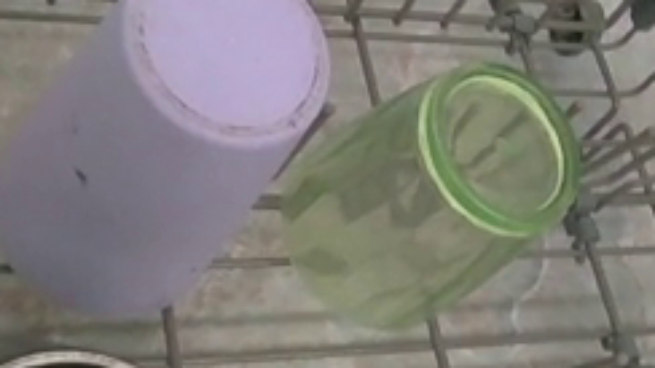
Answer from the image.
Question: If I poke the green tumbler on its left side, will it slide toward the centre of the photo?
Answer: no

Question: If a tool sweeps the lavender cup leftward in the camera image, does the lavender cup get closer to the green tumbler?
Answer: no

